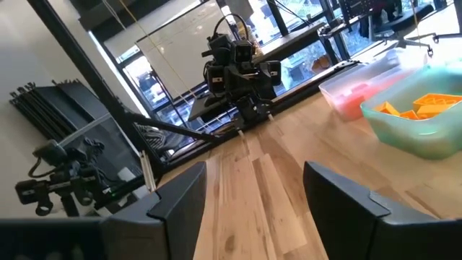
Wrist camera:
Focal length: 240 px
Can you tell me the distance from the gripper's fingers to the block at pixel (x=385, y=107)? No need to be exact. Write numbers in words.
thirty-four centimetres
